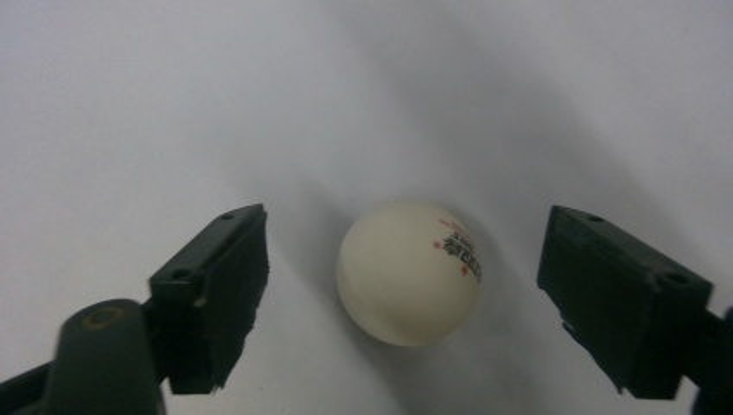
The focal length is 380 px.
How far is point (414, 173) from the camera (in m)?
0.13
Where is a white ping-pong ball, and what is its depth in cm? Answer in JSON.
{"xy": [408, 272], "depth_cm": 9.1}
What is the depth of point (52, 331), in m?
0.13
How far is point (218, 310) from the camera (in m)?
0.07
